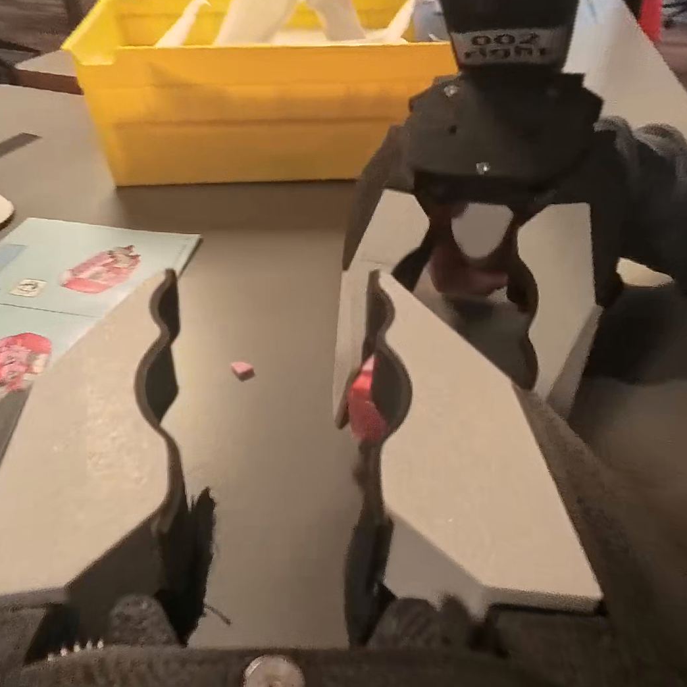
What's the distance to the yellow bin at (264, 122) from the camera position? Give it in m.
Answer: 0.373 m
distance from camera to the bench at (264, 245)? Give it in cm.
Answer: 34.5 cm
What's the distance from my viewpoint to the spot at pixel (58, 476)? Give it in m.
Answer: 0.072 m
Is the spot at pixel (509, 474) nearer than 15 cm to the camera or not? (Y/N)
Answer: Y
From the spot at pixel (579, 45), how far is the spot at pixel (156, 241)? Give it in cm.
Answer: 75.9 cm
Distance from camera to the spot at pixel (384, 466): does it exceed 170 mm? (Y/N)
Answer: N
